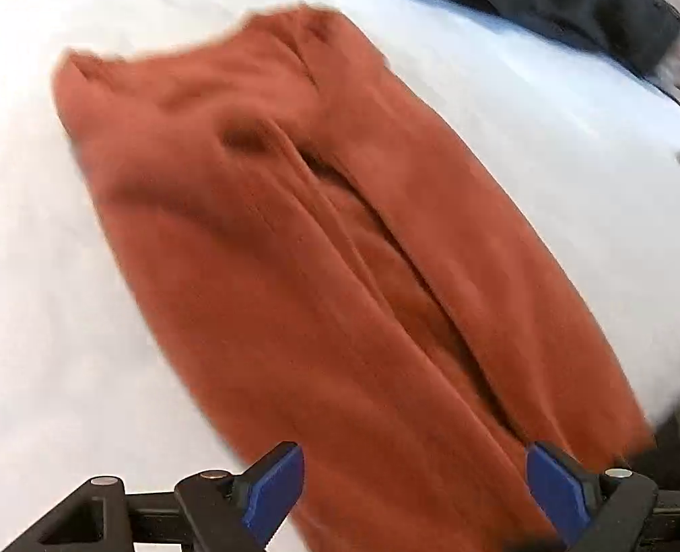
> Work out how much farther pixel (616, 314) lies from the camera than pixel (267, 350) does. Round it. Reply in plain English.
Subtracting the depth of pixel (267, 350) from that of pixel (616, 314) gives 10 centimeters.
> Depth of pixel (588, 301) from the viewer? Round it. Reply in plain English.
The range from the camera to pixel (588, 301) is 36 centimeters.
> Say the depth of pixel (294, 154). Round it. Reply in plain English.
The camera is separated from pixel (294, 154) by 31 centimeters.
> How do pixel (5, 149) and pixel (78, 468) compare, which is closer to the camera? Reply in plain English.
In the comparison between pixel (5, 149) and pixel (78, 468), the closer to the camera is pixel (78, 468).
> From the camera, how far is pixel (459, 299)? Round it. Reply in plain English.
The depth of pixel (459, 299) is 28 centimeters.
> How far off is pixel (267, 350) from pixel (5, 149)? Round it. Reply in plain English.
Taking depth into account, pixel (5, 149) and pixel (267, 350) are 35 centimeters apart.
